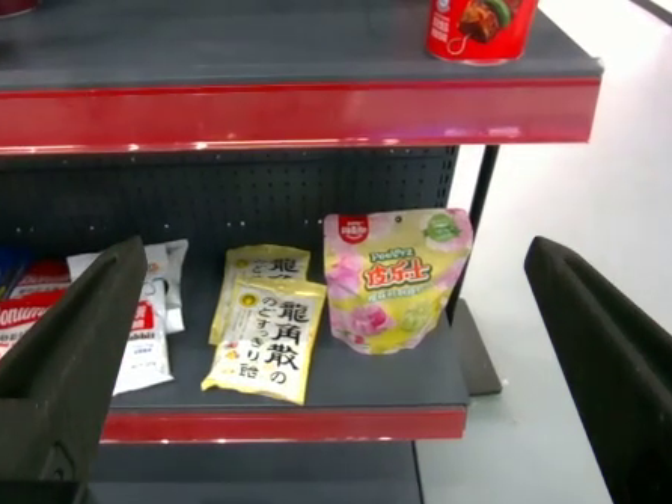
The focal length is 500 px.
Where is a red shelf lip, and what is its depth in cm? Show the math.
Location: (389, 113)
Opposite edges: (207, 87), (208, 148)
Span in pixels = √((208 − 207)² + (148 − 87)²) = 61 px
True span ≈ 3.8 cm
Depth = focal length × true span / span in pixels = 500 × 3.8 / 61 = 31.1 cm
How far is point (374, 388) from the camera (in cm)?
62.7
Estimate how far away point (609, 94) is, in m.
2.24
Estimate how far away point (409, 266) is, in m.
0.58
